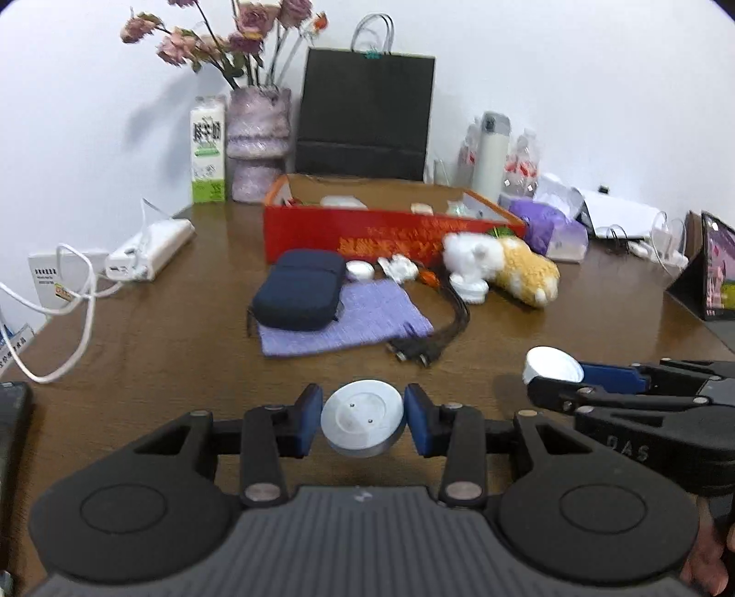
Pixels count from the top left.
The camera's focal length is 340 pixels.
Relative to the camera, point (450, 167) sits at a depth of 730 mm.
The vector from point (450, 167) to point (610, 211) has a length of 440 mm.
Along the camera's viewing axis, point (262, 434) is 83 mm out.
